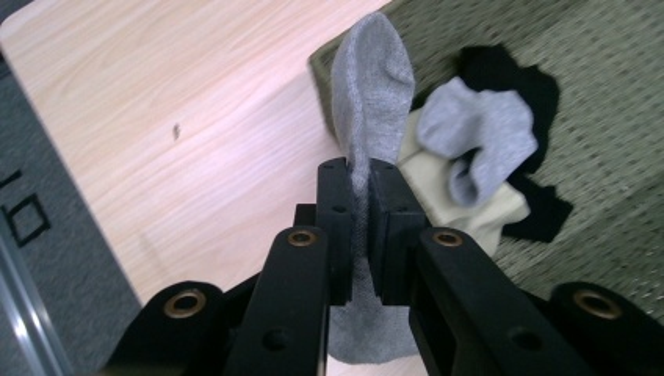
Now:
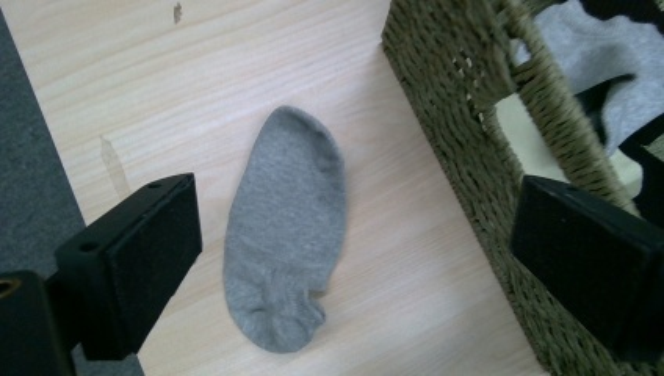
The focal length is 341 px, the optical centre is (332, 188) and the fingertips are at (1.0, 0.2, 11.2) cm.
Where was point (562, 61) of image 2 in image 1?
[449, 130]
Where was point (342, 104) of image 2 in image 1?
[304, 177]
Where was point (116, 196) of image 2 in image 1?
[155, 272]
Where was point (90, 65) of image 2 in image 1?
[122, 181]
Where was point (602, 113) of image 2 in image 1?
[469, 174]
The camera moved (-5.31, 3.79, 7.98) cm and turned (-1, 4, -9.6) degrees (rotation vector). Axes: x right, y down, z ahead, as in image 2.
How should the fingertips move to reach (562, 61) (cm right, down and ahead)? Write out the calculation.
Same point in image 1: (449, 130)
Lens distortion: small
Corrected for the turn = (449, 130) rotated by (1, -4, 9.6) degrees = (432, 143)
Disparity in x = 432 − 562 = -130 px
Pixels from centre = 432 − 332 = 100 px
Depth = (focal length × move right − pixels from centre × move ahead) / disparity = (341 × (-5.31) − 100 × 7.98) / (-130) = (-1810.71 − 798) / (-130) = -2608.71 / (-130) = 20.1 cm
Right of the camera ≈ 13.8 cm
Down from the camera ≈ -7.5 cm
From the fingertips = (right, down, depth) − fingertips = (13.8, -7.5, 20.1) − (1.0, 0.2, 11.2) = (12.8, -7.7, 8.9) cm
Would the fingertips close on that exact spot? no
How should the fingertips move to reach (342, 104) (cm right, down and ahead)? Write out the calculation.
Same point in image 1: (304, 177)
Lens distortion: small
Corrected for the turn = (304, 177) rotated by (1, -4, 9.6) degrees = (283, 164)
Disparity in y = 164 − 104 = 60 px
Pixels from centre = 164 − 188 = -24 px
Depth = (focal length × move down − pixels from centre × move ahead) / disparity = (341 × 3.79 − (-24) × 7.98) / 60 = (1292.39 − (-191.52)) / 60 = 1483.91 / 60 = 24.7 cm
Right of the camera = (x − centre x) × depth / focal length = (342 − 332) × 24.7 / 341 = 0.7 cm
Down from the camera = (y − centre y) × depth / focal length = (104 − 188) × 24.7 / 341 = -6.1 cm
From the fingertips = (right, down, depth) − fingertips = (0.7, -6.1, 24.7) − (1.0, 0.2, 11.2) = (-0.3, -6.3, 13.5) cm
Would the fingertips close on that exact spot? no
